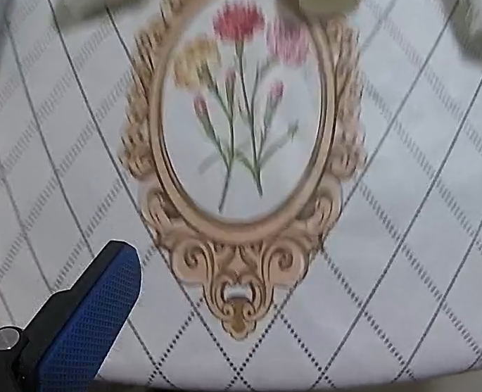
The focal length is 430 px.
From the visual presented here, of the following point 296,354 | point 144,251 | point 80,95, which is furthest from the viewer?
point 80,95

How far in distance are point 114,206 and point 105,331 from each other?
0.293 meters

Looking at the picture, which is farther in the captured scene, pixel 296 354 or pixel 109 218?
pixel 109 218

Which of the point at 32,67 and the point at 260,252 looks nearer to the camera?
the point at 260,252

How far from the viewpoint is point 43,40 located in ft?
1.394

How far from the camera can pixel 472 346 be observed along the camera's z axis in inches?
12.93

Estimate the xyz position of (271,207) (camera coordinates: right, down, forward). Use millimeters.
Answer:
(25, 10, 369)

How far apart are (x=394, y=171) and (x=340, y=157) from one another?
0.161 ft

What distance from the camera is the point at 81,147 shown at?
0.398 metres

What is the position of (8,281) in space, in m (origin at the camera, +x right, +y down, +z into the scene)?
(-0.235, 0.093, 0.387)

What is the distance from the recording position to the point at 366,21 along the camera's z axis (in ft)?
1.266

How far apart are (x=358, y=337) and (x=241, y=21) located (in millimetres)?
312

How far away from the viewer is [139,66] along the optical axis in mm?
405

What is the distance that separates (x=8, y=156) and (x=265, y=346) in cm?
31.1

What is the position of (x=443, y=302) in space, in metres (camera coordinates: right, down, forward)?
(0.169, 0.098, 0.338)

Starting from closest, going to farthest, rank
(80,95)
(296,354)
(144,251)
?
(296,354)
(144,251)
(80,95)

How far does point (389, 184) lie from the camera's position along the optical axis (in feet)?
1.181

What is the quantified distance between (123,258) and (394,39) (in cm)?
36.0

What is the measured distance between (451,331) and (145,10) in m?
0.426

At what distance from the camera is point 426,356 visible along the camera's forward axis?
333 mm

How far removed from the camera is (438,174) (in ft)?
1.167

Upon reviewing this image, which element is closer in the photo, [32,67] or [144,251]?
[144,251]

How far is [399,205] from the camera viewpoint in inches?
14.02
